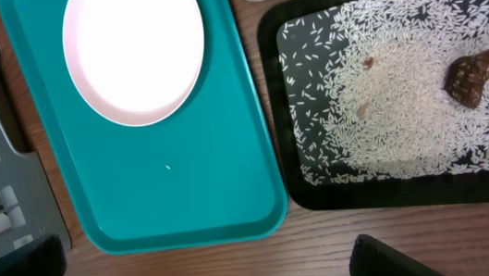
Prompt: What's the offset between my fingertips and the white bowl located at 133,33, per axis of my own frame in mm? Return JSON. Positive means right and up and forward.
Response: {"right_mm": -86, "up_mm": 40, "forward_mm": 292}

Prompt: Tell me the gap between the fingertips and the black tray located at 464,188. (Unit: mm) Return JSON.
Response: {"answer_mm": 273}

